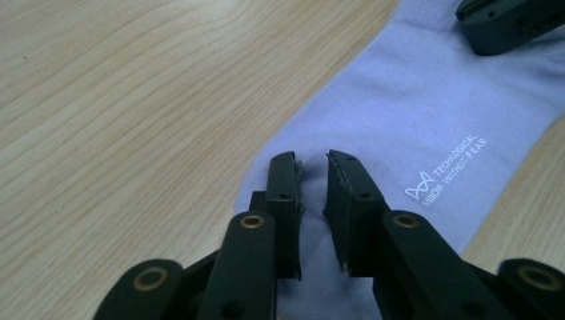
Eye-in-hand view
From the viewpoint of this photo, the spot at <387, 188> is 9.9 centimetres away.
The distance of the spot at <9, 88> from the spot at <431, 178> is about 19.7 centimetres.
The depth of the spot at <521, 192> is 11.8 centimetres.
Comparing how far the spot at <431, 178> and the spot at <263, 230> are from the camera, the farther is the spot at <431, 178>.
